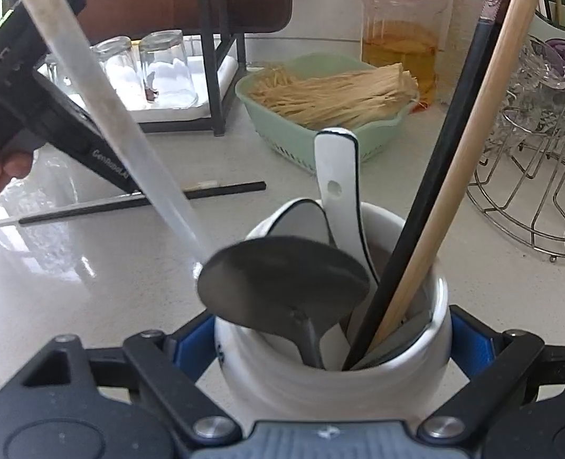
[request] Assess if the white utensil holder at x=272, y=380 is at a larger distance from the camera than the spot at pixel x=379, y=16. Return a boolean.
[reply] False
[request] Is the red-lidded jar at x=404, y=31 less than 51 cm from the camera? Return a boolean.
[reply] True
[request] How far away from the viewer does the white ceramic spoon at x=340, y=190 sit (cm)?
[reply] Roughly 11.8 cm.
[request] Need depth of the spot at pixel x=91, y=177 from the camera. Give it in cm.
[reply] Roughly 35.4 cm.
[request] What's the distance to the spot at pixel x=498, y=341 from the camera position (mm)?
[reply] Roughly 87 mm.
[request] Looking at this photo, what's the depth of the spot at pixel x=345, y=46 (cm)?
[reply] Roughly 46.7 cm.
